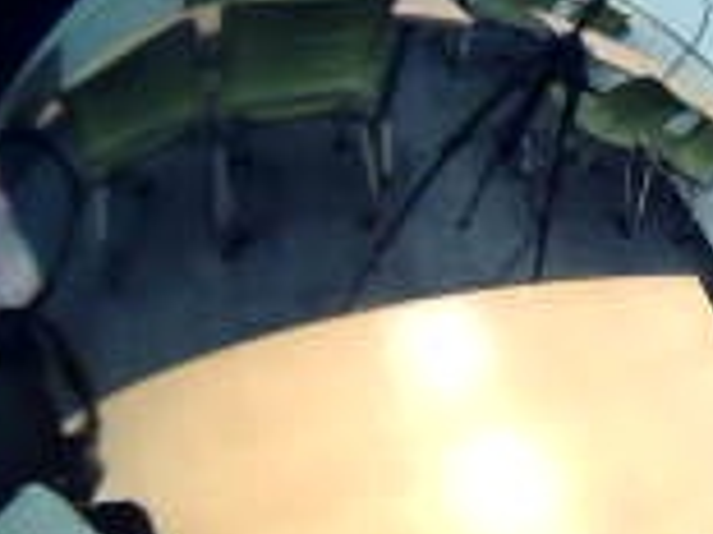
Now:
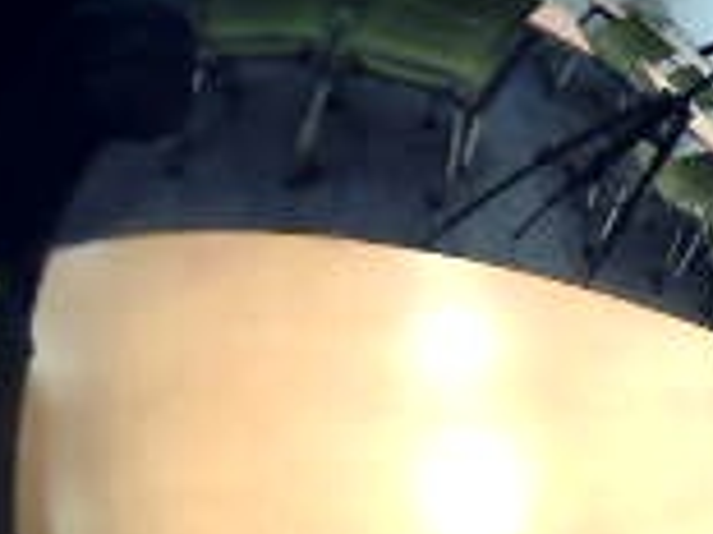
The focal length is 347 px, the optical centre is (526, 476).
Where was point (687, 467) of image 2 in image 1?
[681, 429]
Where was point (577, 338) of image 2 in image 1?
[517, 334]
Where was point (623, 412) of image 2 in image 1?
[590, 395]
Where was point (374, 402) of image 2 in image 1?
[318, 483]
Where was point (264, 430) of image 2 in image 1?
out of view
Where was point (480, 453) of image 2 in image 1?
[438, 496]
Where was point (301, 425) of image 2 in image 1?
[258, 528]
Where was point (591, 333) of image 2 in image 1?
[533, 322]
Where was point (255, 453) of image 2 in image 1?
out of view
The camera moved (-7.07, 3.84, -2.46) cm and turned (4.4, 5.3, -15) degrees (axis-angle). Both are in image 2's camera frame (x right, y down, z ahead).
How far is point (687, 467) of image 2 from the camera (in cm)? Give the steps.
Same point in image 1: (681, 429)
Lens distortion: too large to triangulate
Depth ≈ 52.7 cm
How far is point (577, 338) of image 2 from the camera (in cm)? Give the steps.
Same point in image 1: (517, 334)
Lens distortion: too large to triangulate
Depth ≈ 42.1 cm
